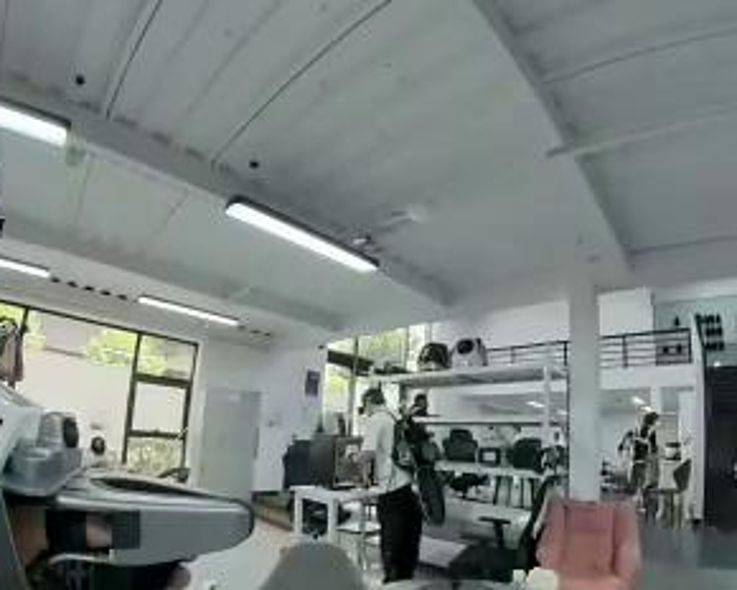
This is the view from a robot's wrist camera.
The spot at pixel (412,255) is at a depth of 3661 mm.
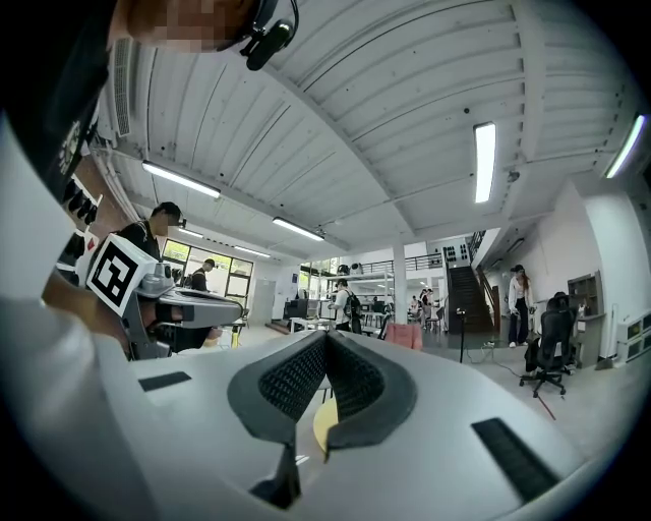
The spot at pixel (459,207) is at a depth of 2250 mm.
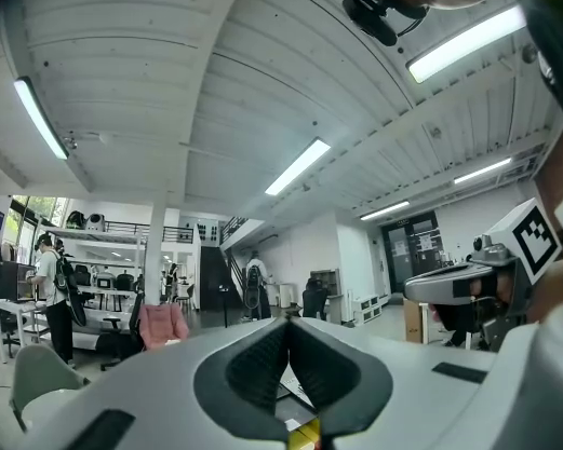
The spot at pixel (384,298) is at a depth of 4123 mm.
